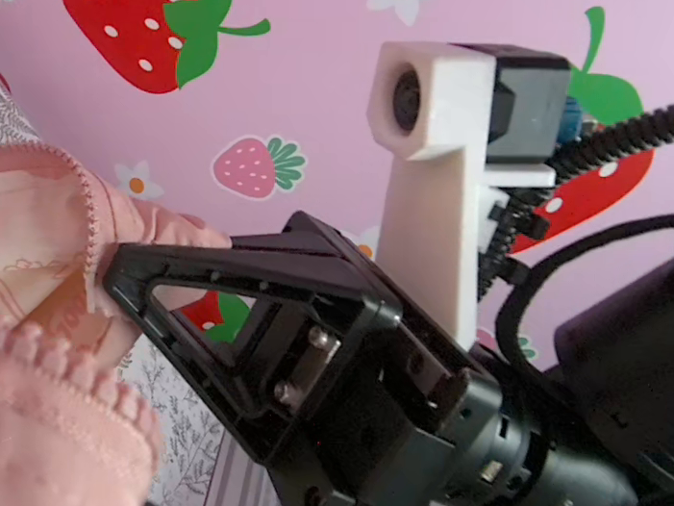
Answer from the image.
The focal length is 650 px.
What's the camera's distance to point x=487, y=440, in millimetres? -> 233
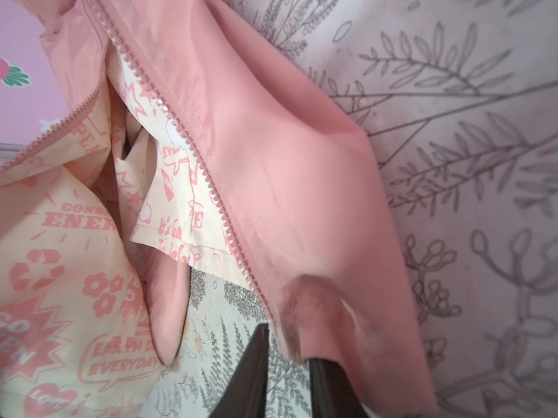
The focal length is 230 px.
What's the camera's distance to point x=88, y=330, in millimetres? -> 186
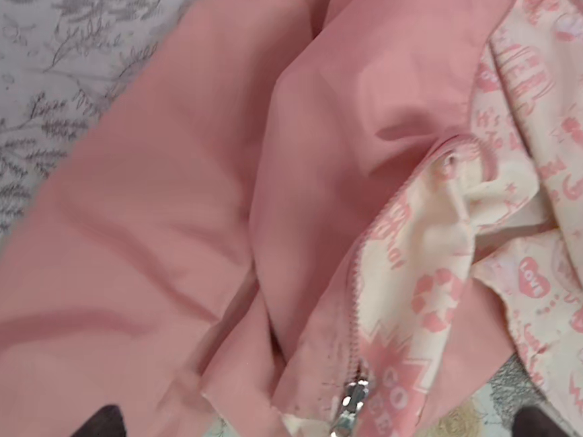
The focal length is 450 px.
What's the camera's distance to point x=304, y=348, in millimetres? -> 241
